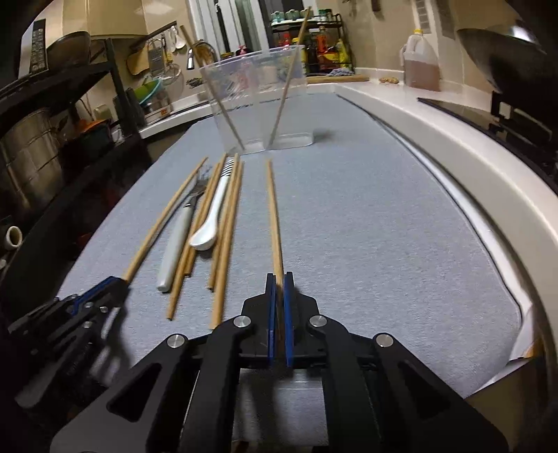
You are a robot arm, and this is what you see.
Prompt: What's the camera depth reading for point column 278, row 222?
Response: Maybe 182 millimeters.

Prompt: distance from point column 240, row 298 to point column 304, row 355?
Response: Looks like 77 millimeters.

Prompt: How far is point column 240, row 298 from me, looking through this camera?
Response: Roughly 132 millimeters.

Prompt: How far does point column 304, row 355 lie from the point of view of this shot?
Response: Estimated at 63 millimeters.

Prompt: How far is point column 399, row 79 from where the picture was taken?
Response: Looks like 620 millimeters.

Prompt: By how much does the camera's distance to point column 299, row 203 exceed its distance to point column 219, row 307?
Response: Around 71 millimeters, I think.

